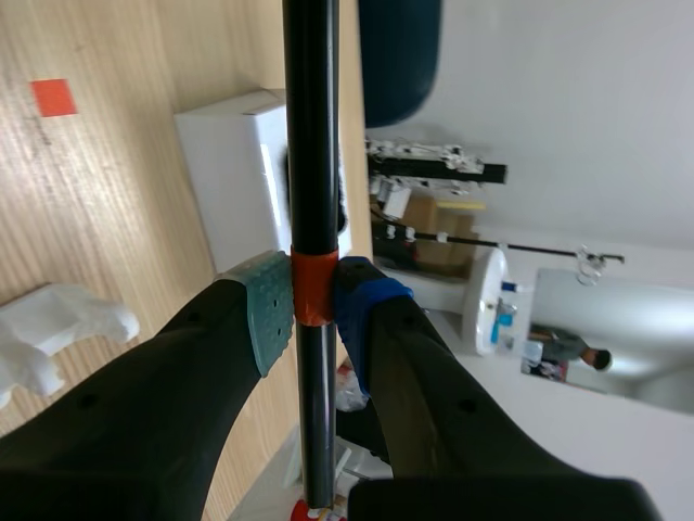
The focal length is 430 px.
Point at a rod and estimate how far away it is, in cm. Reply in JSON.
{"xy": [312, 152], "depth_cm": 9.5}
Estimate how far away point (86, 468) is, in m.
0.05
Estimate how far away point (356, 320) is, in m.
0.10
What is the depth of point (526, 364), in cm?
238.3
